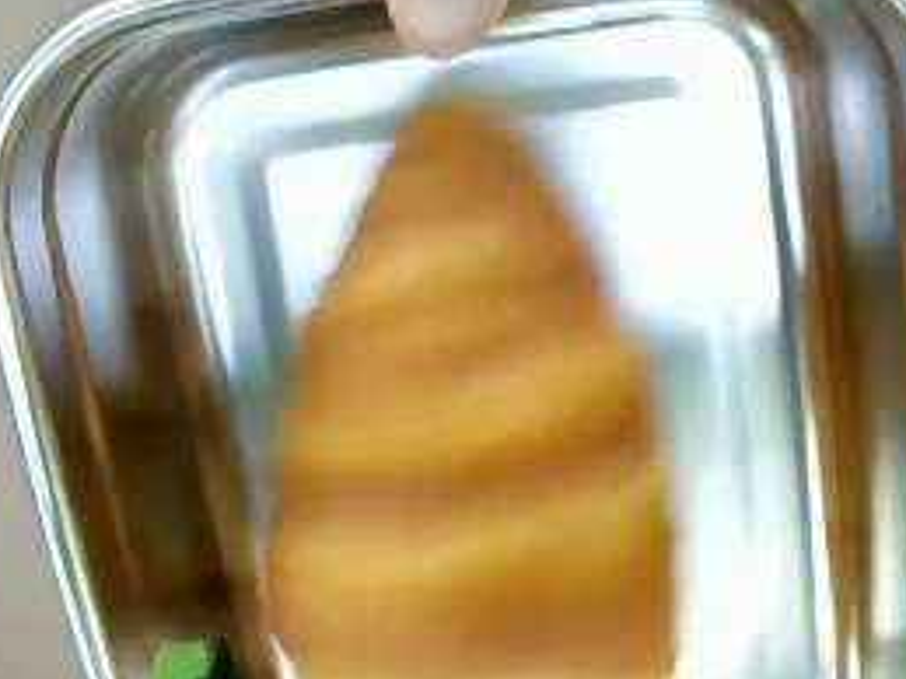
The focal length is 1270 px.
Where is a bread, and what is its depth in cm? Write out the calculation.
Position in the image: (473, 505)
Opposite edges: (274, 512), (666, 512)
Size in pixels = 666 - 274 = 392 px
Actual size ~ 5.8 cm
Depth = focal length * actual size / size in pixels = 1270 * 5.8 / 392 = 18.8 cm
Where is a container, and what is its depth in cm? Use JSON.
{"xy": [729, 78], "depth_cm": 19.8}
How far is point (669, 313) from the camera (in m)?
0.209
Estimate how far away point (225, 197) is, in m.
0.199
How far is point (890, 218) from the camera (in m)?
0.174
